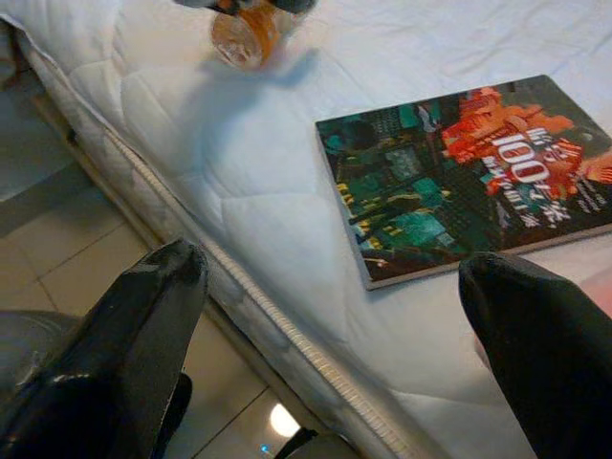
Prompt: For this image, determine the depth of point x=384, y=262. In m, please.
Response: About 0.243 meters

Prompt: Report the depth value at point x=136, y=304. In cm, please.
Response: About 6.8 centimeters

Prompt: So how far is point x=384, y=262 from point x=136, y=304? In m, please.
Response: About 0.192 meters

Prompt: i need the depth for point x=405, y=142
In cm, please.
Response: About 29.4 centimeters

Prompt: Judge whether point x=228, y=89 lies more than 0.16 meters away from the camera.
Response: Yep

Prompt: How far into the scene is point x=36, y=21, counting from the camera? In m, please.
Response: About 0.478 meters

